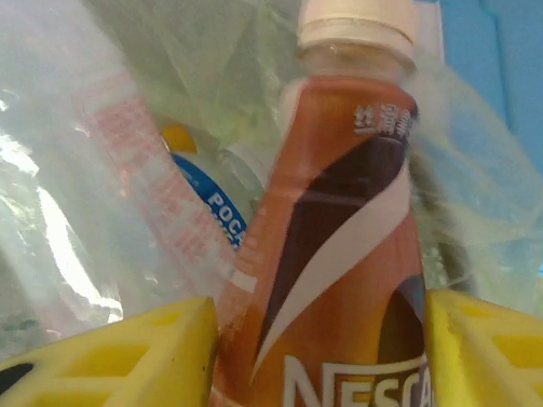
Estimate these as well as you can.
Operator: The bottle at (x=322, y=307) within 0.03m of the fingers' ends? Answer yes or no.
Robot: yes
